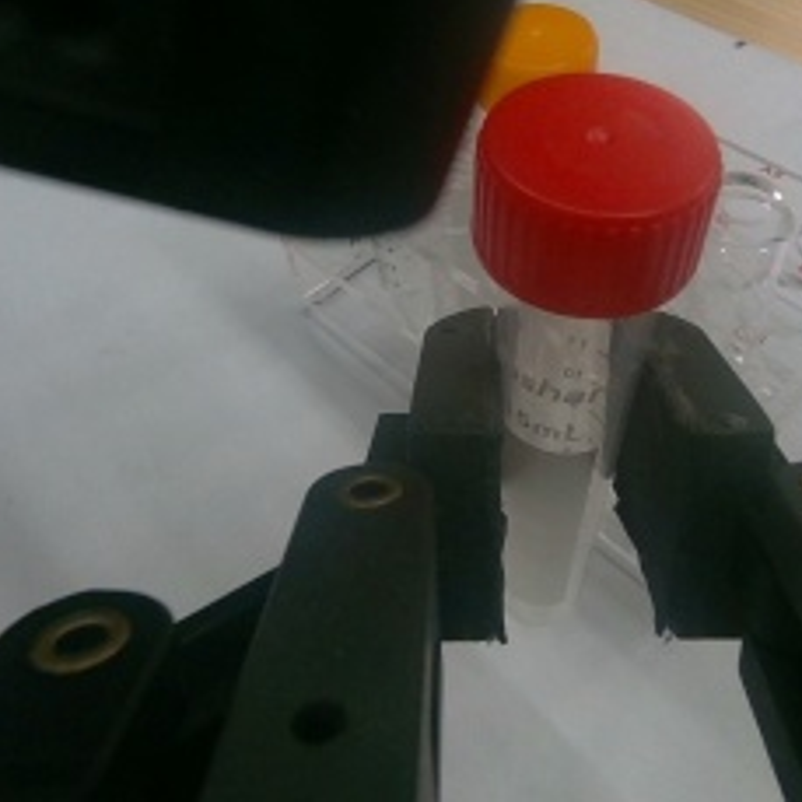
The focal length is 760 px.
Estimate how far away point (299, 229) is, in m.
0.05
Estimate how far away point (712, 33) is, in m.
0.36
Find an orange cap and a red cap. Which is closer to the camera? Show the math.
Orange cap: at (548, 47), depth: about 12.4 cm
Red cap: at (600, 155), depth: about 5.6 cm
Compare the depths: 5.6 < 12.4
Closer: red cap
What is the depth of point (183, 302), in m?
0.26
